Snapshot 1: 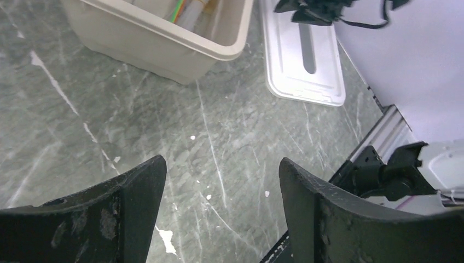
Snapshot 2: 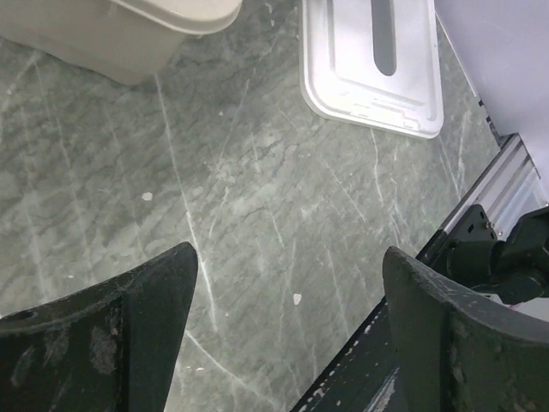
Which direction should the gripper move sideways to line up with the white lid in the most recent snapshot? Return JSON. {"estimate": "right"}
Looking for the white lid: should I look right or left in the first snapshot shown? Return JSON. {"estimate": "right"}
